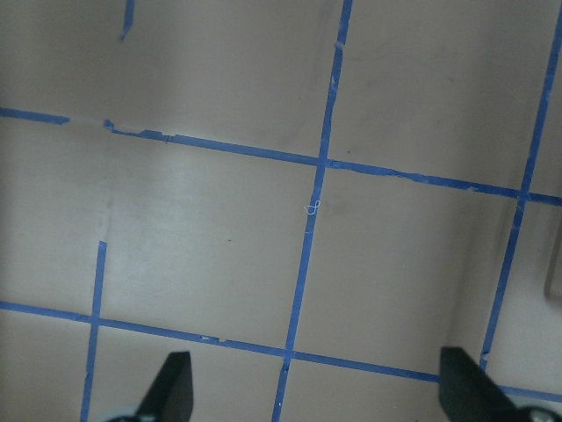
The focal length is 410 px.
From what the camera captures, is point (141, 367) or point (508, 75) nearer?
point (508, 75)

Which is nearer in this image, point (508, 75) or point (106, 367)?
point (508, 75)

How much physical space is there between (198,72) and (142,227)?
196 mm

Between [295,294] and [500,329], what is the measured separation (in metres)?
0.26

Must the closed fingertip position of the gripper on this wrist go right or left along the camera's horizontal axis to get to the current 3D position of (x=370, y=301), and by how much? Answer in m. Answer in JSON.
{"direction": "right", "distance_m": 0.095}

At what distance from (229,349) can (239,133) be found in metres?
0.27

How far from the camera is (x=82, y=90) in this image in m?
0.48

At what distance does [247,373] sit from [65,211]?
302mm

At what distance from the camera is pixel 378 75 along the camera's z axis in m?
0.47

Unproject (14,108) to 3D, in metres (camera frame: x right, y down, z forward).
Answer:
(-0.320, -0.122, 0.485)

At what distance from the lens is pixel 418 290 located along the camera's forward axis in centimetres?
49.6

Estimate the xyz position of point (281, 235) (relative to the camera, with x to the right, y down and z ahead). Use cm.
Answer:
(-0.2, 2.9, 49.3)

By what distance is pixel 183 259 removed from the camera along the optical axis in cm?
50.2

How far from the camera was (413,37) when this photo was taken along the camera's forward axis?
0.46 meters

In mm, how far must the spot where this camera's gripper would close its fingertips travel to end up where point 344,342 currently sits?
369

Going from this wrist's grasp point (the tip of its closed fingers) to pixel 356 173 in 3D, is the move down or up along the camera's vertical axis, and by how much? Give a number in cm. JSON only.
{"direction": "up", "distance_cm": 10.2}

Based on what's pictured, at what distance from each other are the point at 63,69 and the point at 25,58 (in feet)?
0.16

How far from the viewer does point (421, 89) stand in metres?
0.47

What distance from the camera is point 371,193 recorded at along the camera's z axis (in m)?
0.48

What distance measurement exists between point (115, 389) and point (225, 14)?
481mm

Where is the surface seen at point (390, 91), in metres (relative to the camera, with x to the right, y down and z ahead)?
(0.123, -0.136, 0.468)

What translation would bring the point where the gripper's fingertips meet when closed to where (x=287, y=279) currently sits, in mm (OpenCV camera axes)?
(-6, 26, 340)

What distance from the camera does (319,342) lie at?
1.670ft

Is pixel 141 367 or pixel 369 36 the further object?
pixel 141 367

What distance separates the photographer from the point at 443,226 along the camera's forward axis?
0.49 meters
